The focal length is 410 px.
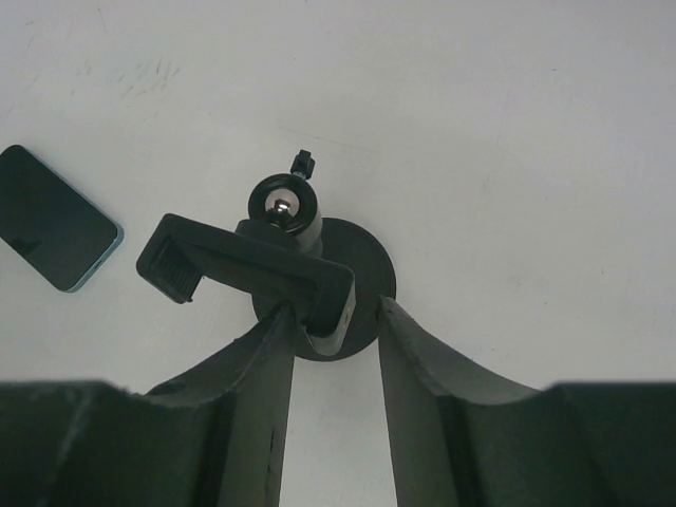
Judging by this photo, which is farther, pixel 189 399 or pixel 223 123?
pixel 223 123

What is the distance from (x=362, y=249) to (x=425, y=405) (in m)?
0.256

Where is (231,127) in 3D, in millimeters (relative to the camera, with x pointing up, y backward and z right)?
(120, -372, -97)

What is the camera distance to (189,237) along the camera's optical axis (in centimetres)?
14.0

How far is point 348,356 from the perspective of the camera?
0.309 metres

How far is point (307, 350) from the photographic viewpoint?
12.19 inches

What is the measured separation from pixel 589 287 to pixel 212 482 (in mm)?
327

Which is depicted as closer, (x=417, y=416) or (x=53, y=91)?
(x=417, y=416)

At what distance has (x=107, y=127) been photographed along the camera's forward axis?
382 millimetres

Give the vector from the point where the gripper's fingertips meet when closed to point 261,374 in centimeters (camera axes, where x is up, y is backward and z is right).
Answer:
(-0.7, 6.1, -1.5)

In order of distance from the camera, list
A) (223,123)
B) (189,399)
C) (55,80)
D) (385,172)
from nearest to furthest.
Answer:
(189,399) → (385,172) → (223,123) → (55,80)

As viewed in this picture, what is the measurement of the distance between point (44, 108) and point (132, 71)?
0.297 ft

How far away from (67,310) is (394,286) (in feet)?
0.883

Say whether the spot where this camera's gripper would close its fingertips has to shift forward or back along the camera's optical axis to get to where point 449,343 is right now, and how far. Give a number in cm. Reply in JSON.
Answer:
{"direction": "forward", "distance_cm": 16.0}

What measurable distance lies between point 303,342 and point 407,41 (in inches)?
11.47

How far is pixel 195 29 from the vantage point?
0.406m

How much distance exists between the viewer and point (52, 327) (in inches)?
13.16

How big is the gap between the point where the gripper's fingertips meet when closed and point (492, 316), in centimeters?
20.3

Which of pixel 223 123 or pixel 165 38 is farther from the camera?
pixel 165 38

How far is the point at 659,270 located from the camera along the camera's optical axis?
312mm

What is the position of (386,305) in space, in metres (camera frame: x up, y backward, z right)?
(-0.015, -0.135, 0.015)

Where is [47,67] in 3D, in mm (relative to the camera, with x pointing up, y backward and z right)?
(191, -406, -290)

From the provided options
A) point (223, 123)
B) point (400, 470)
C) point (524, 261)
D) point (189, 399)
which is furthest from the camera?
point (223, 123)

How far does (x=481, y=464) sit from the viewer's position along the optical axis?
52 millimetres

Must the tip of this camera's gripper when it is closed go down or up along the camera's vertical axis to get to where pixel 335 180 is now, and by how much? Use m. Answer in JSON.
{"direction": "up", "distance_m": 0.085}

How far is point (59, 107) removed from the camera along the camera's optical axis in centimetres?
39.2

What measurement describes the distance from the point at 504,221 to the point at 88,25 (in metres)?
0.449
